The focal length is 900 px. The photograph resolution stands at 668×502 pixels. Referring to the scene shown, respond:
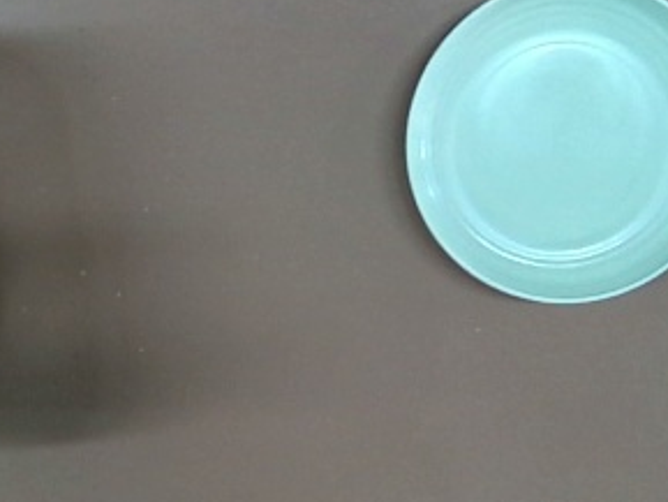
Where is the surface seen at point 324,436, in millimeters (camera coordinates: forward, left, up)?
(608, 7, -123)

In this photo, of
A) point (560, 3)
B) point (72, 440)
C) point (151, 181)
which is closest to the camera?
point (560, 3)

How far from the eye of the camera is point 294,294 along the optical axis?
587 millimetres

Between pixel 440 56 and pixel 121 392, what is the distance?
0.303 metres

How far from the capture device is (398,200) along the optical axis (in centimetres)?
57.3

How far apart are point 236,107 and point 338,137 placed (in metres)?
0.067

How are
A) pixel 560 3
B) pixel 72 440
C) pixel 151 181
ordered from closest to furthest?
pixel 560 3 → pixel 151 181 → pixel 72 440

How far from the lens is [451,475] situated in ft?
2.014

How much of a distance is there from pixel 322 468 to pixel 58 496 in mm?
183

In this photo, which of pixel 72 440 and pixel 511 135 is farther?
pixel 72 440

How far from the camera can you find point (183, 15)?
0.548m

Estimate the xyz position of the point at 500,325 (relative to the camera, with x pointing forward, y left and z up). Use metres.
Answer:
(0.590, -0.108, -0.047)

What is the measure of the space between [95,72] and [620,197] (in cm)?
33.9

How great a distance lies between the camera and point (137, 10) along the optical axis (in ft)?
1.795

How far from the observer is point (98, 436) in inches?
24.00

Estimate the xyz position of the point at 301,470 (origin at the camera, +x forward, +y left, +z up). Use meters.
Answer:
(0.614, 0.022, -0.147)

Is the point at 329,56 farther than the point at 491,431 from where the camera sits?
No

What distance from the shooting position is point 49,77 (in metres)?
0.556

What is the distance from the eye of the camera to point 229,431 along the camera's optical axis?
60.8cm

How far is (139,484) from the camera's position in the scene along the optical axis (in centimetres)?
61.8

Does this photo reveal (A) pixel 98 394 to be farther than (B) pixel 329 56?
Yes

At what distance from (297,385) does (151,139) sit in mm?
187

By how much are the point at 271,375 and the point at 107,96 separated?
211 mm
